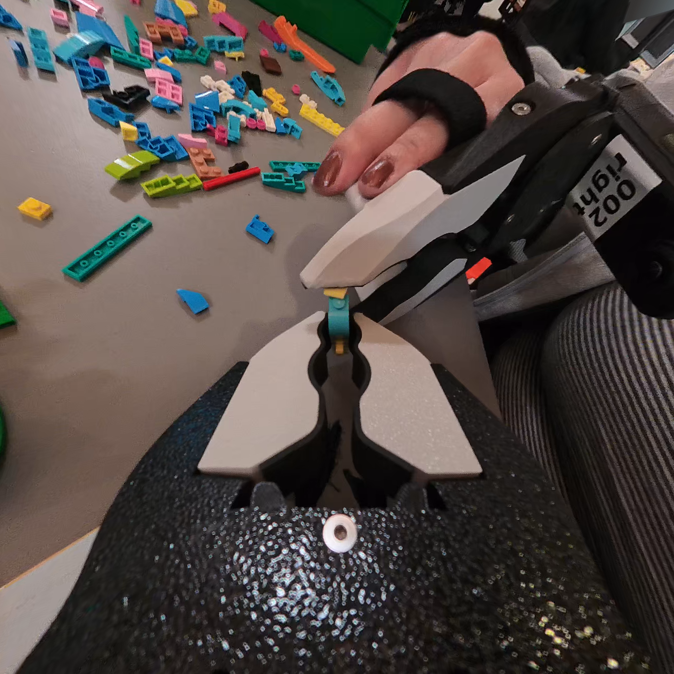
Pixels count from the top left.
1. Which is at less depth: the green box located at 339,25 or the long teal plate located at 107,248? Answer in a sentence.
Of the green box located at 339,25 and the long teal plate located at 107,248, the camera is closer to the long teal plate.
2. Is the spot at 123,392 more distant from the camera than 70 mm? Write 1 for yes and 0 for no.
1
3. Estimate the distance from the camera to the grey table located at 182,364. Answer in a sentence.
The estimated depth of the grey table located at 182,364 from the camera is 136 mm.
4. Tell me the distance from the viewpoint to the blue wedge located at 193,301. Answer in a sentence.
The range from the camera to the blue wedge located at 193,301 is 146 mm.
5. Estimate how far from the lens the spot at 41,242 is. Answer in a sentence.
The distance between the camera and the spot at 41,242 comes out to 130 mm.
6. Compute the depth of the spot at 671,259 in camera coordinates. Answer in a sentence.
From where the picture was taken, the spot at 671,259 is about 115 mm away.
7. Where along the depth axis is the spot at 589,437, counting from the camera? Answer in a sentence.
The distance from the camera to the spot at 589,437 is 190 mm.
